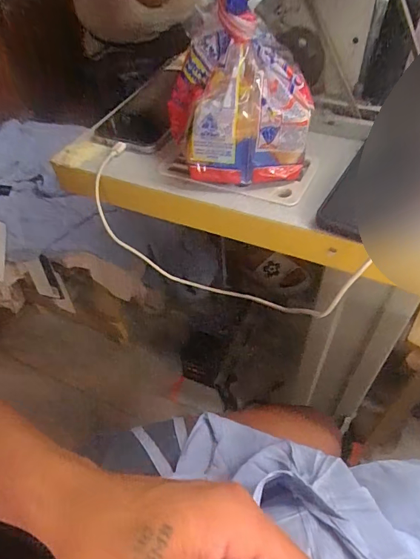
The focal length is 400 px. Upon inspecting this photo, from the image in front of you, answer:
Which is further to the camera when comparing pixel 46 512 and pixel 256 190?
pixel 256 190

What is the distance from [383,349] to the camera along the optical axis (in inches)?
21.84

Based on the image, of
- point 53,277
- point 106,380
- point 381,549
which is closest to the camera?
point 381,549

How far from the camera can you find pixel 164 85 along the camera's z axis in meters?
0.607

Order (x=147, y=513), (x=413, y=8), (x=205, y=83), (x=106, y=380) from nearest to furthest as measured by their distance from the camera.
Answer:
(x=147, y=513)
(x=205, y=83)
(x=413, y=8)
(x=106, y=380)

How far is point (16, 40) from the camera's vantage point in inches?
34.29

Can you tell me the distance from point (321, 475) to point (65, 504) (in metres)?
0.230

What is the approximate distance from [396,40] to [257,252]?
26.19 inches

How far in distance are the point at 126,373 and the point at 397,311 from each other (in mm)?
819

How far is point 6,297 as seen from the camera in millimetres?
981

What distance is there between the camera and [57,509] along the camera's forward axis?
0.195 metres

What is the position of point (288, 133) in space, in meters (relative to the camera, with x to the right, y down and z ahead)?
(0.067, -0.124, 0.350)

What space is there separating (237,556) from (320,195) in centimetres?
29.9

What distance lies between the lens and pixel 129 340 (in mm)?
1171

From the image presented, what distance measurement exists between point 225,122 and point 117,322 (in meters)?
0.731

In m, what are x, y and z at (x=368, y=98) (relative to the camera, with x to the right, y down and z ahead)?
(0.189, -0.214, 0.487)

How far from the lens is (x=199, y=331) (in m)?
1.131

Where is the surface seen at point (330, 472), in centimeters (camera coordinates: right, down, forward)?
(10.7, 17.2, 34.1)

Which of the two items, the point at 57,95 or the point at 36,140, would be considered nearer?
the point at 36,140

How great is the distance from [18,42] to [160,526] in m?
0.978

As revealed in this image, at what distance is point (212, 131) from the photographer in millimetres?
358

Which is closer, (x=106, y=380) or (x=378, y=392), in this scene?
(x=378, y=392)

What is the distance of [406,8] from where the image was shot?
422 millimetres
